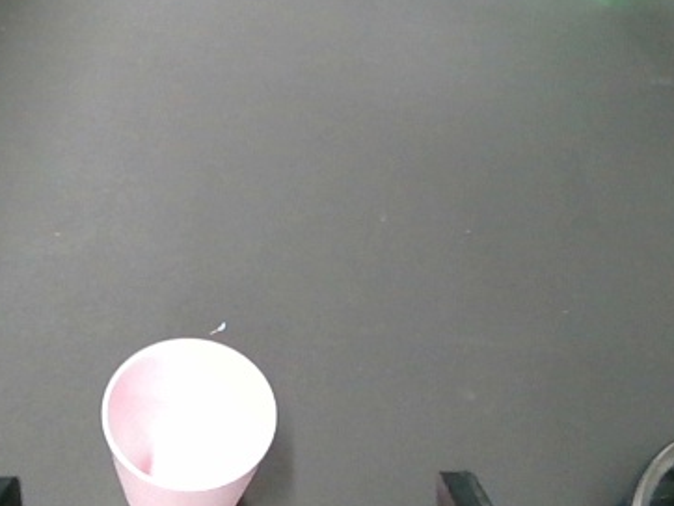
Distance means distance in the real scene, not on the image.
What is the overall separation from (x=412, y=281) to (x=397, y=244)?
0.036 metres

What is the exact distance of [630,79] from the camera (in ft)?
2.529

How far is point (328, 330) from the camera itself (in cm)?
46.1

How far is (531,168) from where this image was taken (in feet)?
2.053

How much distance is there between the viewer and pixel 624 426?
17.93 inches

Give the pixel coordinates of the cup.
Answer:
(187, 441)

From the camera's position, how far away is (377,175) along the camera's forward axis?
577mm

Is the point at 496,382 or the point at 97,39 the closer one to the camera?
the point at 496,382

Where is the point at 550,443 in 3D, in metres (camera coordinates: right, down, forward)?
(0.125, 0.113, 0.435)

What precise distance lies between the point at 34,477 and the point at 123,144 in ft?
0.899

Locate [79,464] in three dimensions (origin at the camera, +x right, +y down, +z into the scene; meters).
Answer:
(-0.134, 0.110, 0.366)

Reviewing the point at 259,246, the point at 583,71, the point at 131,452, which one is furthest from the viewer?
the point at 583,71

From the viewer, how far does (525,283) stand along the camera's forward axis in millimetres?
525

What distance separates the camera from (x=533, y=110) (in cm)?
69.2

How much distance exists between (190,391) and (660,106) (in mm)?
595

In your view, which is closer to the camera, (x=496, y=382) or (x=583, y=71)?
(x=496, y=382)

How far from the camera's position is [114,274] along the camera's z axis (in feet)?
1.496

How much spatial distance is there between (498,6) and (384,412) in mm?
573
